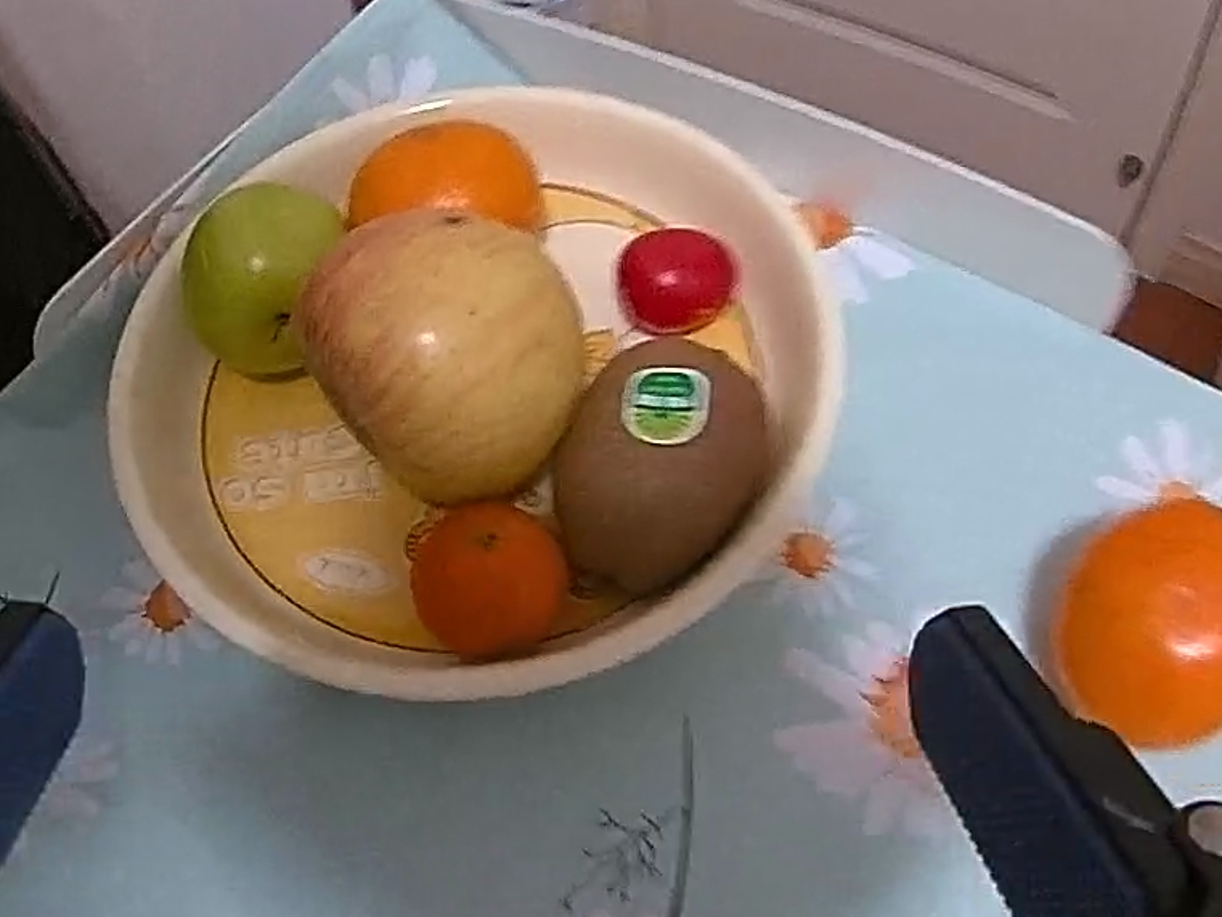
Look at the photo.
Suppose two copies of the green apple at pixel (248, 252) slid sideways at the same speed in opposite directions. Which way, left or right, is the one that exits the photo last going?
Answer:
Right.
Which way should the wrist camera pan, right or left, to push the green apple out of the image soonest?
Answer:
Right.
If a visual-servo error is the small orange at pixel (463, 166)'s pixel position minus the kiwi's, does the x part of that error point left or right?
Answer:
Left.
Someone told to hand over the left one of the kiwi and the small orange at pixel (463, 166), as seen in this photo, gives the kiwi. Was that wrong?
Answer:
Yes.
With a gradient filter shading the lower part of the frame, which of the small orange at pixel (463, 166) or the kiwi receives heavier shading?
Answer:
The kiwi.
